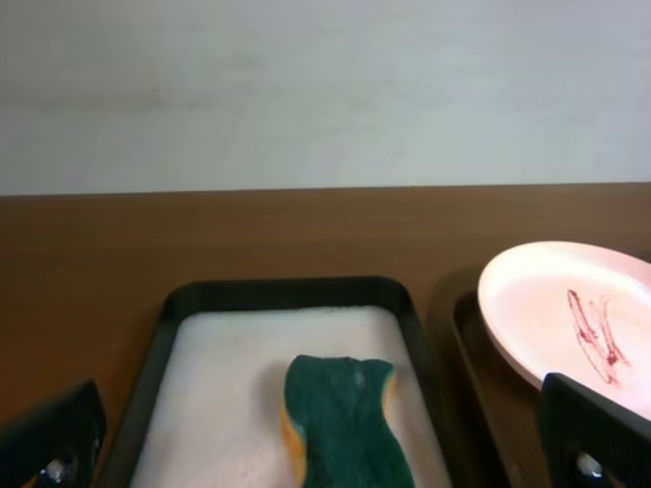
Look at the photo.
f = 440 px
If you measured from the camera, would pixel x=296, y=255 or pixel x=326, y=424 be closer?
pixel x=326, y=424

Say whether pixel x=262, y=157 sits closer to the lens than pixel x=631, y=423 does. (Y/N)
N

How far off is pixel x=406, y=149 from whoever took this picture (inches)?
24.5 inches

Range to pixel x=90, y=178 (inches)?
23.9 inches

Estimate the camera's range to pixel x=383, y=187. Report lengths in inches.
25.2 inches

